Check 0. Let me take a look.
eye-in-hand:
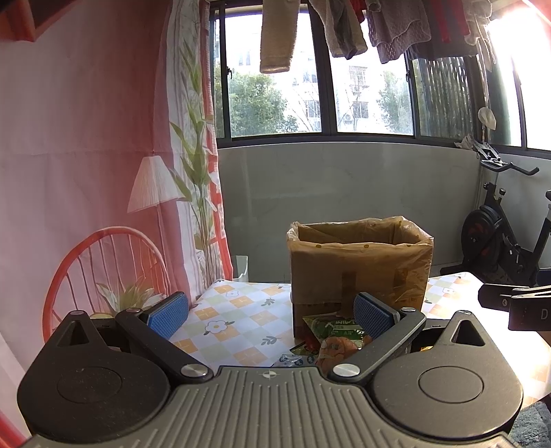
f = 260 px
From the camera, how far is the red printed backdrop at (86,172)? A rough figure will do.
13 inches
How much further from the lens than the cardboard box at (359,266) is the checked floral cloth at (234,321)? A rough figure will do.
6 inches
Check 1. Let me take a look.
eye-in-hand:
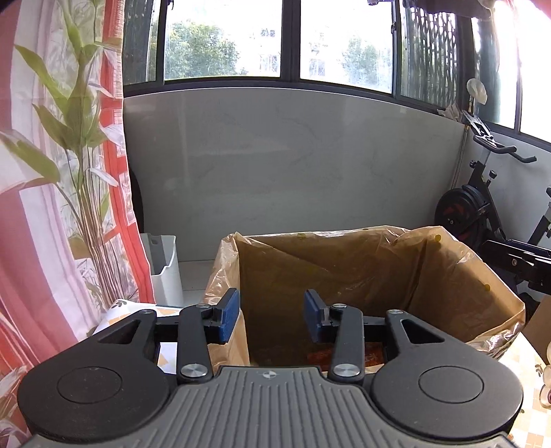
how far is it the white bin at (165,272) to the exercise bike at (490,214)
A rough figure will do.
68 inches
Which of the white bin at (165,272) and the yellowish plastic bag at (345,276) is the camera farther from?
The white bin
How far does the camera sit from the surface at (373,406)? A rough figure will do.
2 inches
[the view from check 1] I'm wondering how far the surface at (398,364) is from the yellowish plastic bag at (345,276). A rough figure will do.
11 inches
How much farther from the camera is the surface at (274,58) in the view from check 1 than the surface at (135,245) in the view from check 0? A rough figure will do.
30 inches
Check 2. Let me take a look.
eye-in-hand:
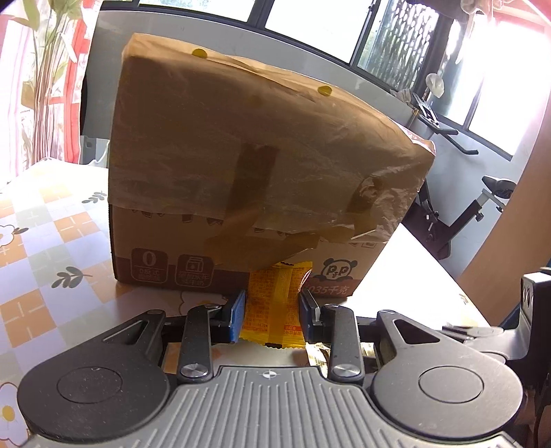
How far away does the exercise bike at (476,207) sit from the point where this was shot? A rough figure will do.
44 inches
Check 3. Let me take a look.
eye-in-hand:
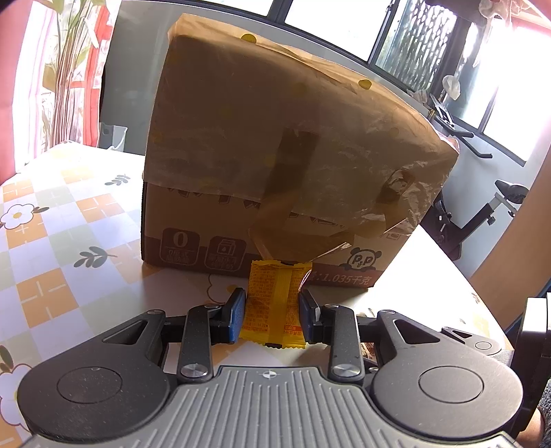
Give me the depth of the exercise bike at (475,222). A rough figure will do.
45 inches
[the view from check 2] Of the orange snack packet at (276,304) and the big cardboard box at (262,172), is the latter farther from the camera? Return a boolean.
True
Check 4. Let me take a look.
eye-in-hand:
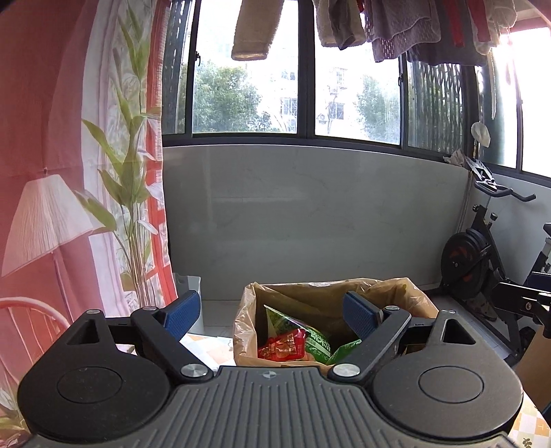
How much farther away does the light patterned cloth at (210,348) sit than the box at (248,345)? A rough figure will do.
11 inches
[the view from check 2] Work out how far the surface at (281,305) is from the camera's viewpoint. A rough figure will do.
6 inches
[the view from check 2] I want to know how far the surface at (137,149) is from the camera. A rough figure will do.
6 inches
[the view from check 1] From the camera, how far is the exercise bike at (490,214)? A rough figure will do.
45 inches
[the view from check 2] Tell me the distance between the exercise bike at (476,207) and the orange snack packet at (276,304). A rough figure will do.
58 inches
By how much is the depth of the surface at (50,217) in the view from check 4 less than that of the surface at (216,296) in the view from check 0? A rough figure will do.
18 inches
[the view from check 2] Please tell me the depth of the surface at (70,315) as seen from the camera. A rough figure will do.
7 inches
